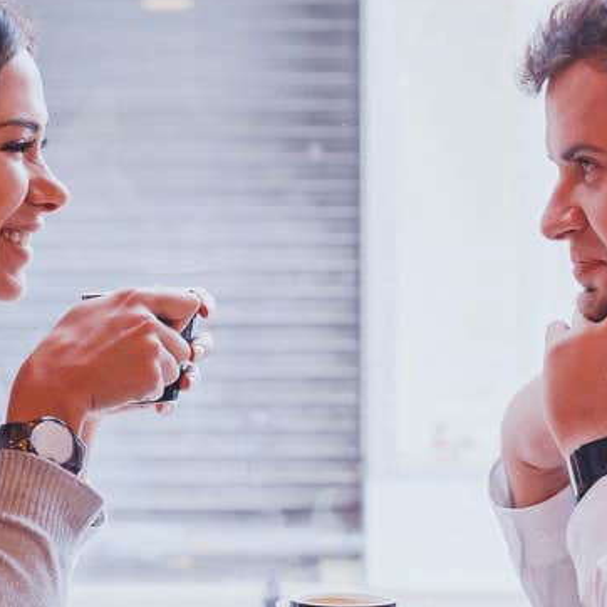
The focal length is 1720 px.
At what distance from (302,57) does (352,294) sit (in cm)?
43

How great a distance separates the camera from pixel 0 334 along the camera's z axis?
2.67 meters

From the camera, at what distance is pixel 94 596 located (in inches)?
109

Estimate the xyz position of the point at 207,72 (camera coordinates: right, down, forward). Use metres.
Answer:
(-0.17, -0.41, 3.06)

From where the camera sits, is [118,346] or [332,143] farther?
[332,143]

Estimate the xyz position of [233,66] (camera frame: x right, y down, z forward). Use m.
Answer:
(-0.12, -0.43, 3.06)

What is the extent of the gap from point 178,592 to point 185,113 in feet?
2.75

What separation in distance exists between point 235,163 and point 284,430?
0.48m

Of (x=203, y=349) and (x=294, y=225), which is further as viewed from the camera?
(x=294, y=225)

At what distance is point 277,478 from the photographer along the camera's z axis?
2926 millimetres

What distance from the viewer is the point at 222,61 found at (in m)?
3.06

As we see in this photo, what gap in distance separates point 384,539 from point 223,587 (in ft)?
0.93

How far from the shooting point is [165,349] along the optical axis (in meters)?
1.68

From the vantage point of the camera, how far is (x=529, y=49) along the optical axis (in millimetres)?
1781

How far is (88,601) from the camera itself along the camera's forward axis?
2.71 m

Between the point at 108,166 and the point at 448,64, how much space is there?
63 centimetres

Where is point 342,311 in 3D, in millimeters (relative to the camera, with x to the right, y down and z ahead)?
(70, 13, 3057)

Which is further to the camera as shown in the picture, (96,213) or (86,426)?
(96,213)

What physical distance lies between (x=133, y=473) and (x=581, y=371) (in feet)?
4.98

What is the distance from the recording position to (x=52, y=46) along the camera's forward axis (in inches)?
118

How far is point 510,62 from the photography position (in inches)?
118
